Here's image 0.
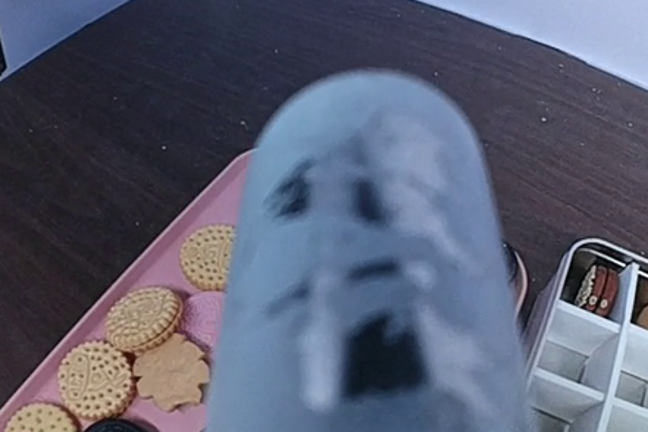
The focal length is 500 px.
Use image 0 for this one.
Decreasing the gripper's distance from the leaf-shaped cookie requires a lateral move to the left.
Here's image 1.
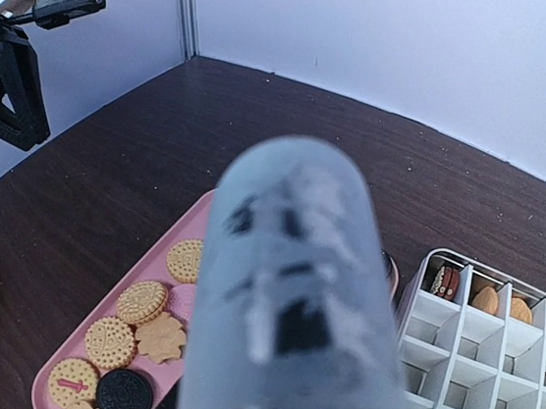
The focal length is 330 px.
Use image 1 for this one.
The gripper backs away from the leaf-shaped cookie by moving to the right.
